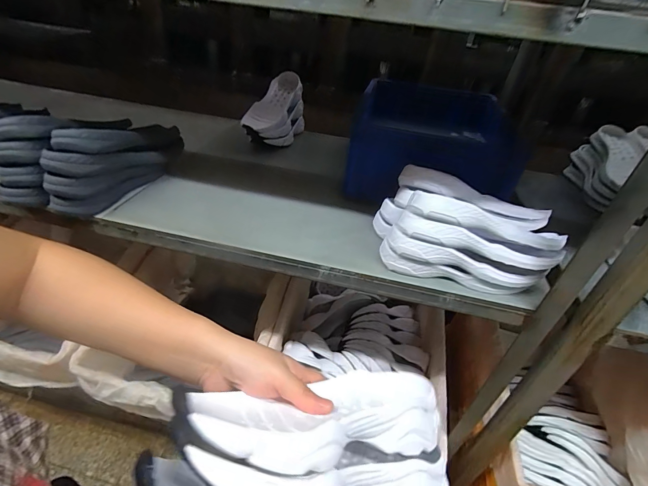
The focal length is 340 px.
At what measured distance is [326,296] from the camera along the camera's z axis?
3.844ft

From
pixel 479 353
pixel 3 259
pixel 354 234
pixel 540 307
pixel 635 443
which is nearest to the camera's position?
pixel 3 259

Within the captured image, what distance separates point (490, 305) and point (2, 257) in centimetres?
59.8

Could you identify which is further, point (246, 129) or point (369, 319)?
point (369, 319)

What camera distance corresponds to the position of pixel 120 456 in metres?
1.13

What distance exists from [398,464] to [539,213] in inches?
18.81

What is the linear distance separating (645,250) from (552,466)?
76.9cm

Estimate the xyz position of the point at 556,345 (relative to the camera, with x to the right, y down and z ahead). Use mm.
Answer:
(385, 170, 568)

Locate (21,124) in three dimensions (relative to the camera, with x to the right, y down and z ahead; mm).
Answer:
(-501, -197, 567)

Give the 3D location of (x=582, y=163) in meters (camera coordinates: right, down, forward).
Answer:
(0.706, -0.218, 0.936)

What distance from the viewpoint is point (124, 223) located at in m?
0.61

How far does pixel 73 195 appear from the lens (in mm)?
579

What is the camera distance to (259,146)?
3.064ft

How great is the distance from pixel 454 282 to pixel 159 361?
1.460 ft

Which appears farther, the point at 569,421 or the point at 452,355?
the point at 452,355

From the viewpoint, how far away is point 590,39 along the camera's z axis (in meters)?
0.33

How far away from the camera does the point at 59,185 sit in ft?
1.85

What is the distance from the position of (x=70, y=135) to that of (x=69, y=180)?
7.2cm

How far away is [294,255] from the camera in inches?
23.12

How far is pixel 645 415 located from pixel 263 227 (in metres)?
1.09

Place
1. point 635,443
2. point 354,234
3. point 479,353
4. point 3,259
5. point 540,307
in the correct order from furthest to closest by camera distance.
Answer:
point 479,353, point 635,443, point 354,234, point 540,307, point 3,259

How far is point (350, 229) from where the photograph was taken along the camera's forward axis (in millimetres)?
677

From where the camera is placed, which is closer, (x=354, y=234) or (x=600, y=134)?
(x=354, y=234)
